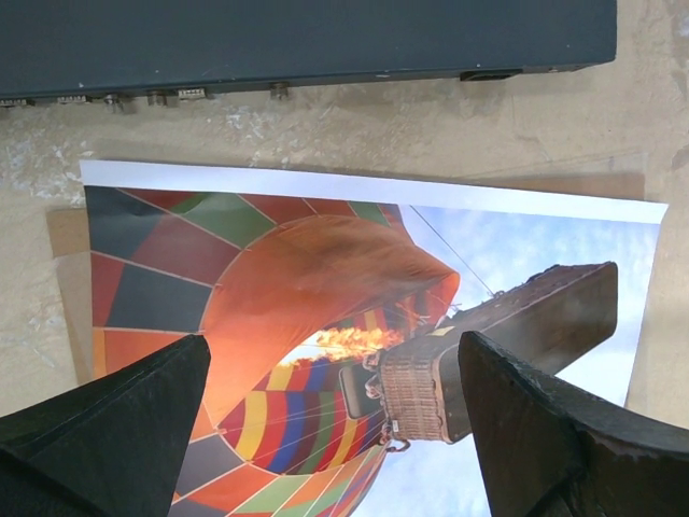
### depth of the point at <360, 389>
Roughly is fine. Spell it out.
three hundred twenty-eight millimetres

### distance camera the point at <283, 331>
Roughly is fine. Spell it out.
three hundred eleven millimetres

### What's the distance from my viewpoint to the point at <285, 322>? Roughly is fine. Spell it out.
three hundred ten millimetres

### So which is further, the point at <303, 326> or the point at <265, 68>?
the point at <303, 326>

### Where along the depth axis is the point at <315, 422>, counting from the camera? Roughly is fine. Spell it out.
three hundred twenty-eight millimetres

